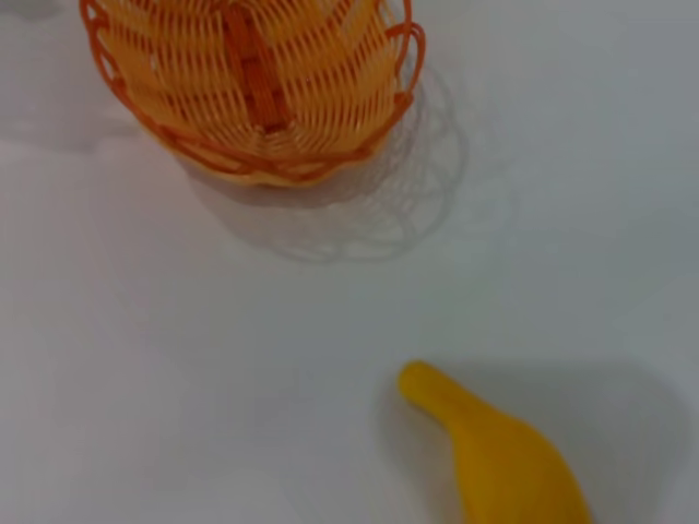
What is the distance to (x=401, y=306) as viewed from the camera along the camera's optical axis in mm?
246

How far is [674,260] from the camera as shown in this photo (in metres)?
0.260

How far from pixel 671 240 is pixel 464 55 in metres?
0.125

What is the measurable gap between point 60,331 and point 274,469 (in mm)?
92

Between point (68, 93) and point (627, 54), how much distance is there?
0.256 meters

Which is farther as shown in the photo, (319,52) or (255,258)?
(319,52)

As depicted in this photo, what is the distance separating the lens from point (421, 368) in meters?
0.219

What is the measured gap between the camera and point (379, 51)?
276 mm

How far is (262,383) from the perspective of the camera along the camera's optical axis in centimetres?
22.9

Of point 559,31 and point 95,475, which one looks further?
point 559,31

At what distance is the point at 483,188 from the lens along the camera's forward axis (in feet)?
0.899

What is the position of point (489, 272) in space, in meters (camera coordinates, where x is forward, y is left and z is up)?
(0.254, -0.052, -0.004)

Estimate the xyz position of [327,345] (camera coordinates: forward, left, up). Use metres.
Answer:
(0.237, 0.010, -0.030)

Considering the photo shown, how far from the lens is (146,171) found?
10.71 inches

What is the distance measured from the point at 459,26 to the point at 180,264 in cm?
17.8

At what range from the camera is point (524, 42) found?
31.8 cm

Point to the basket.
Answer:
(251, 153)

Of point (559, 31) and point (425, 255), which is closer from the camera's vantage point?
point (425, 255)
